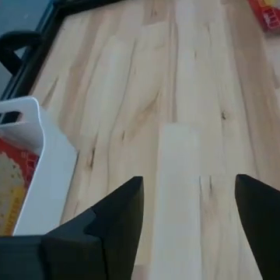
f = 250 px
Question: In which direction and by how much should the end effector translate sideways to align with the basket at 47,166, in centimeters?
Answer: left by 12.6 centimetres

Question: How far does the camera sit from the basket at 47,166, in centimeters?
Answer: 24.5 centimetres

